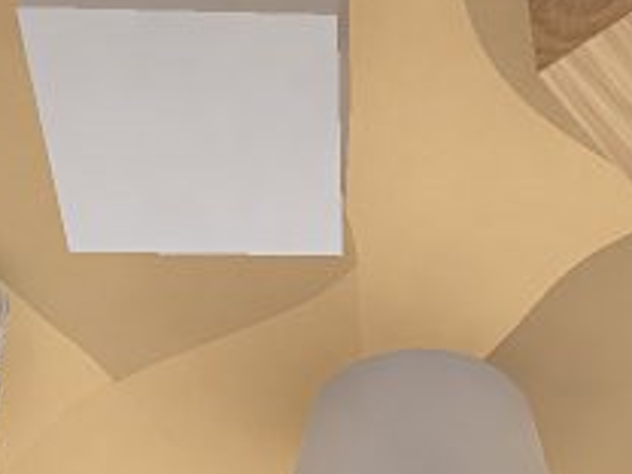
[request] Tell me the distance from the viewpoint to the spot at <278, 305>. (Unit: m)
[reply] about 0.257 metres
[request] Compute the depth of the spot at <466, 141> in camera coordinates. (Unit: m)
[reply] about 0.229 metres
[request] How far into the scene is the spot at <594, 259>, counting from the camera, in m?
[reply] about 0.245 metres
